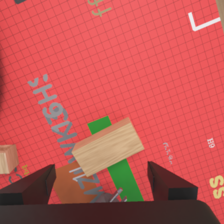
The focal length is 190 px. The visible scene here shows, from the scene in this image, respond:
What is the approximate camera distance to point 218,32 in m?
0.193

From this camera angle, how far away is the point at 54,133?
0.712 ft

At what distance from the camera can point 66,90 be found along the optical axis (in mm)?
206

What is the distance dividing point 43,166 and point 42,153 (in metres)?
0.016

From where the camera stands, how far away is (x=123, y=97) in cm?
20.8

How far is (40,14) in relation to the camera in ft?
0.619

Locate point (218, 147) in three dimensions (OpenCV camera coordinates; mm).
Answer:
(125, 42, 222)

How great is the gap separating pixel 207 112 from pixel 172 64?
0.068 m

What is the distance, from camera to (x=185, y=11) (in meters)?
0.188

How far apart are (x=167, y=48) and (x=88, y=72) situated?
0.284ft

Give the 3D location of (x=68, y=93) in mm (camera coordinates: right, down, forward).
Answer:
(-47, -20, 207)

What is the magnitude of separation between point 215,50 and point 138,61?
0.268 feet

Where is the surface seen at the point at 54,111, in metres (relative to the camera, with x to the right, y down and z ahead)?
(-0.064, 0.000, 0.211)

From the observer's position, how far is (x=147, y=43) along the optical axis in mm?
195

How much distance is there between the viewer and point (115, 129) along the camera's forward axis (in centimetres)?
19.3

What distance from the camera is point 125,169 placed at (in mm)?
228
